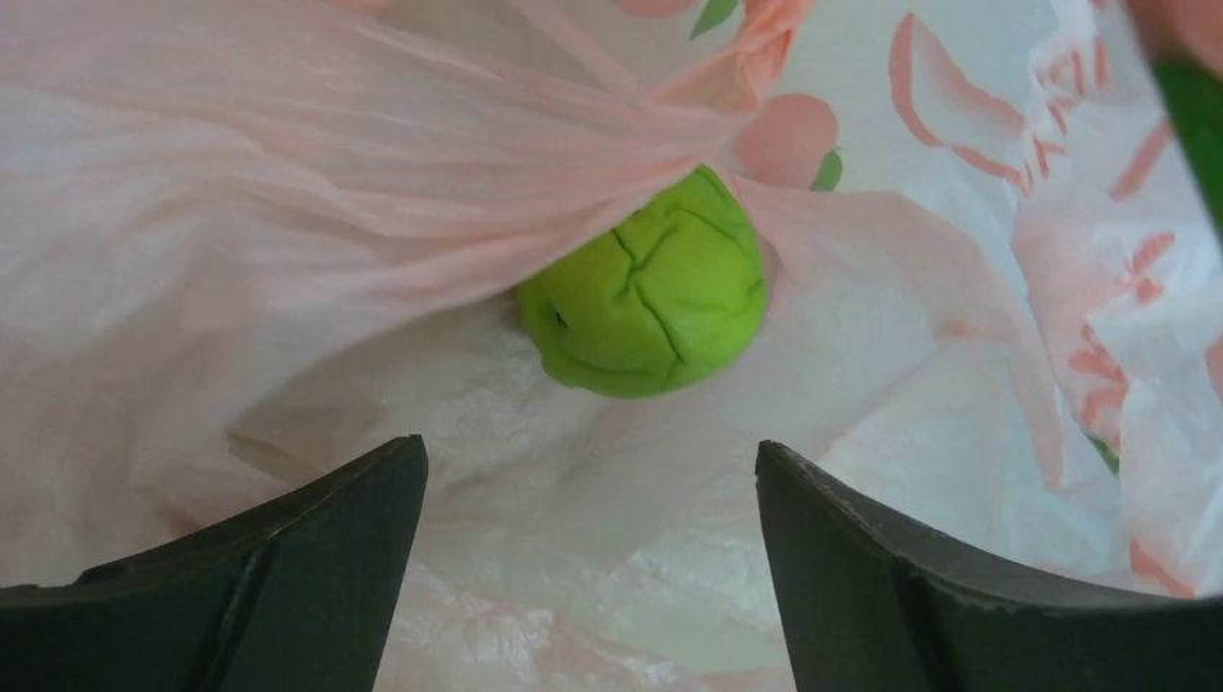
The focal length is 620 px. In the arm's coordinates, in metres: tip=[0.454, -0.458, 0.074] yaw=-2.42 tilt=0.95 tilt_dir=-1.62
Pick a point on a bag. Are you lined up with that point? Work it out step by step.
Bag: pixel (299, 169)
Where the gripper would land if lowered vertically: (471, 406)
Offset right in the image ≈ -0.042 m
Offset up in the image ≈ 0.065 m
Image right, in the arm's axes = (cos(yaw), sin(yaw)) = (cos(-2.42), sin(-2.42)) = (-0.751, -0.661)
Image up, in the arm's axes = (-sin(yaw), cos(yaw)) = (0.661, -0.751)
Move = offset right × image right + offset up × image up = -0.042 × (-0.751, -0.661) + 0.065 × (0.661, -0.751) = (0.075, -0.021) m
New position = tip + move = (0.454, -0.458) + (0.075, -0.021) = (0.529, -0.479) m
Distance to move = √(0.075² + (-0.021)²) = 0.078 m
Lined up (within 0.02 m)? 0.078 ≥ 0.02, so no
